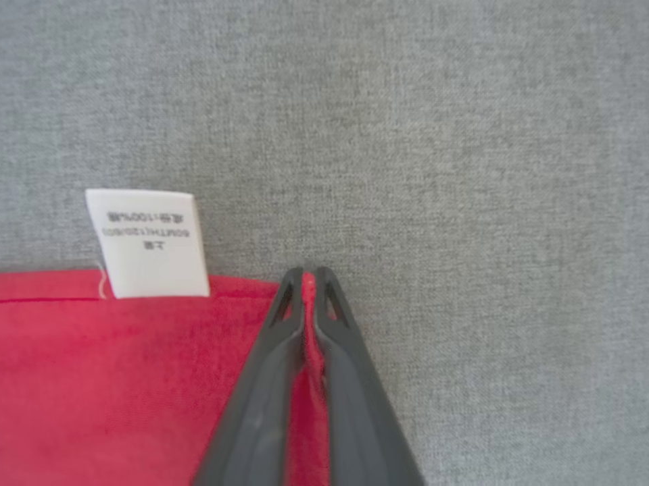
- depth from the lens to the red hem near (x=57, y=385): 9.9 centimetres
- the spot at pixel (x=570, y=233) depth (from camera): 9.6 centimetres
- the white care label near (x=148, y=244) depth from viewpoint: 8.8 centimetres
